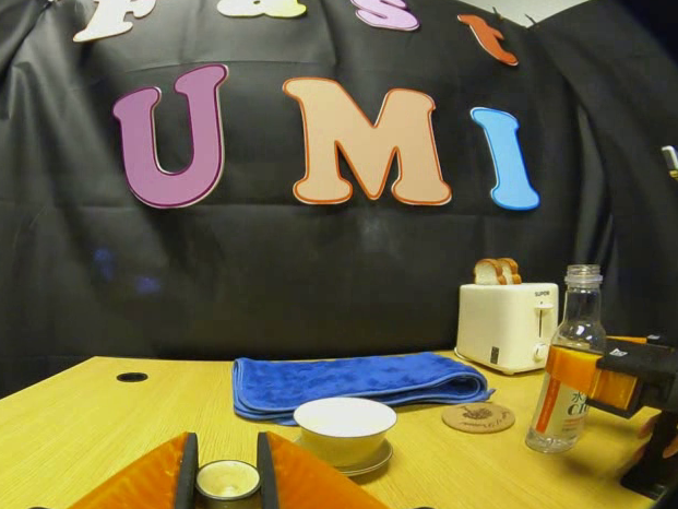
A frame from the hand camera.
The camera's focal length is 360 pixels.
Query: Checking: how far is the blue cloth at column 356, row 380 from the surface at column 78, row 265? A rough figure will do.
Result: 0.58 m
Query: Checking: how far is the teacup lid at column 228, row 481 from the coaster at column 478, row 418? A rough figure will do.
Result: 0.35 m
Query: Checking: how far is the surface at column 193, row 238 from the surface at column 405, row 155? A rough figure will do.
Result: 0.48 m
Query: Checking: how far is the surface at column 20, row 506 from the surface at column 318, row 179? A rough figure will do.
Result: 0.69 m
Query: Checking: how far is the surface at column 466, row 418 from the surface at column 271, row 67? A rough figure will do.
Result: 0.80 m
Query: I want to know how far the coaster at column 478, row 418 is from the camera. A rough figure will do.
Result: 0.35 m
Query: What's the camera depth reading for the blue cloth at column 356, row 380? A rough figure will do.
Result: 0.44 m
Query: Distance from camera: which is greater, the surface at column 318, row 179 or the teacup lid at column 228, row 481?
Result: The surface at column 318, row 179
